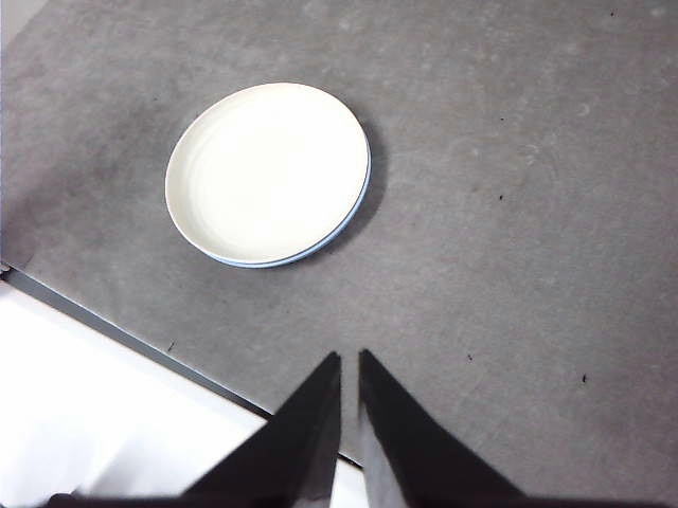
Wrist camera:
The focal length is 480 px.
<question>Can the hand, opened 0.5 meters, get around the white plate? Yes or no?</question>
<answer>Yes.</answer>
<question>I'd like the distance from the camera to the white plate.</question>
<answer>Its depth is about 0.488 meters.</answer>
